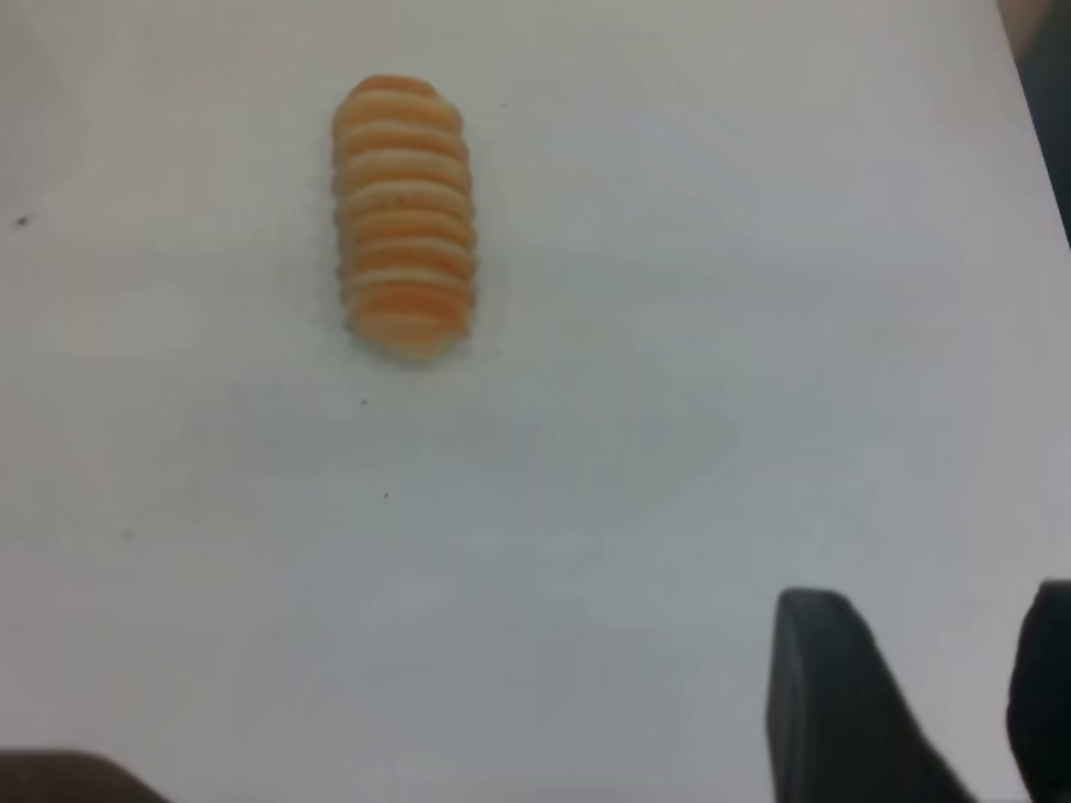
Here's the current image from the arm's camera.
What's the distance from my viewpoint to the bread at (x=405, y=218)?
Around 44.7 cm.
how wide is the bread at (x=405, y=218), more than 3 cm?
yes
